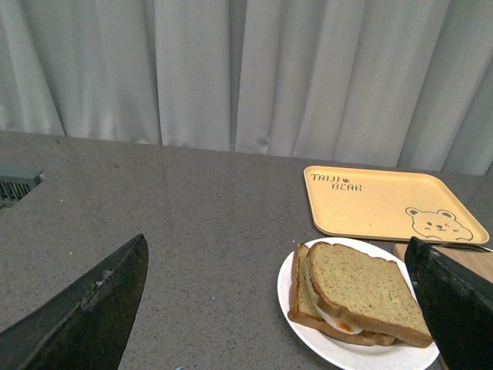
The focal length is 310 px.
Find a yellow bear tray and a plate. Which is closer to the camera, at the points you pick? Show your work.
Yellow bear tray: at (355, 203), depth ≈ 60.7 cm
Plate: at (348, 356), depth ≈ 32.5 cm
Compare the depths: 32.5 < 60.7
Closer: plate
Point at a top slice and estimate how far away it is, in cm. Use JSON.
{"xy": [362, 289], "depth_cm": 34.6}
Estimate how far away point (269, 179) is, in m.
0.668
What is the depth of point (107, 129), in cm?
77.3
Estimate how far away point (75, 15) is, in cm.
62.7
